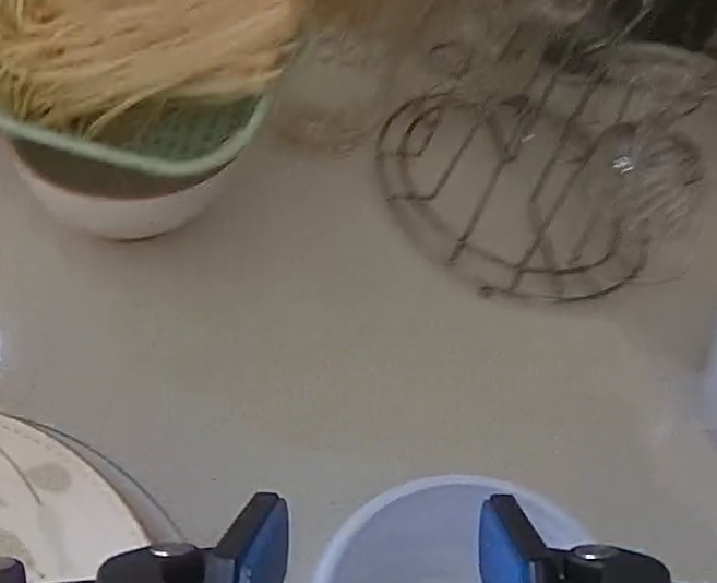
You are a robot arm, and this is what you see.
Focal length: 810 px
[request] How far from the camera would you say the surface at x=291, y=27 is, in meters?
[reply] Approximately 0.298 m.
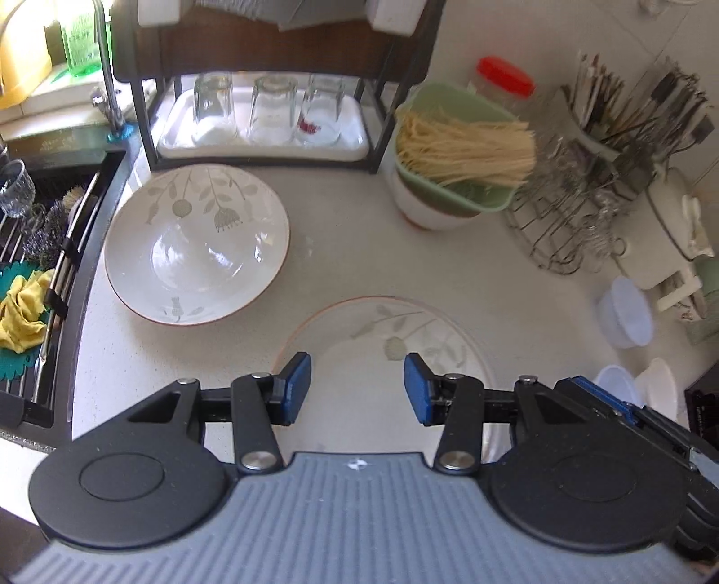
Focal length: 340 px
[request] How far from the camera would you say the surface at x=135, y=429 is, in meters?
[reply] Approximately 0.060 m.
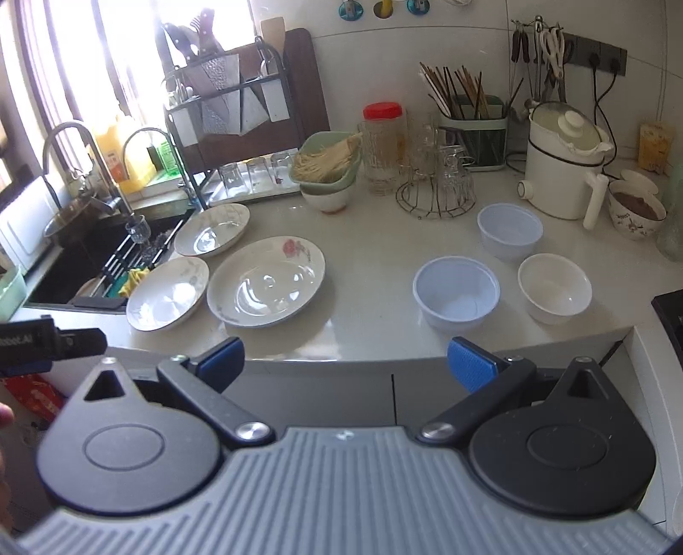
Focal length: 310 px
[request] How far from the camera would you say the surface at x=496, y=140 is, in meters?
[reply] Approximately 0.660 m.
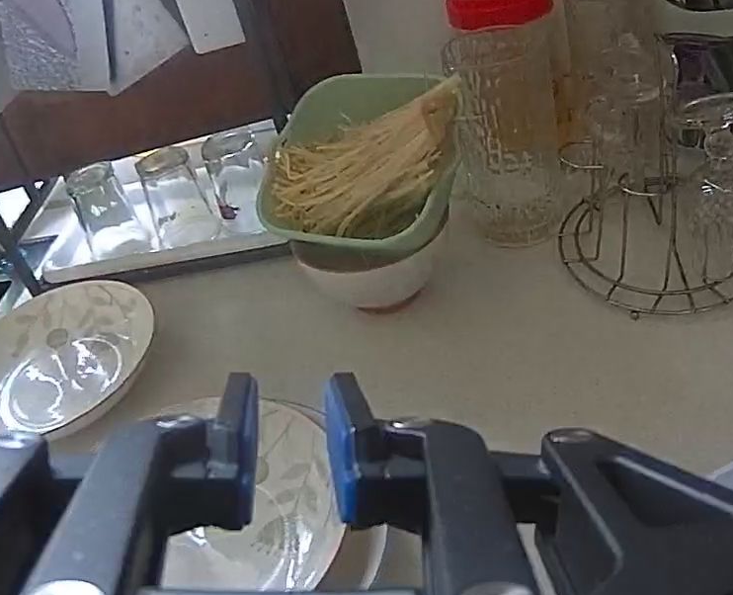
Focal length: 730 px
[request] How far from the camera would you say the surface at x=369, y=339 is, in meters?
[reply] Approximately 0.531 m.
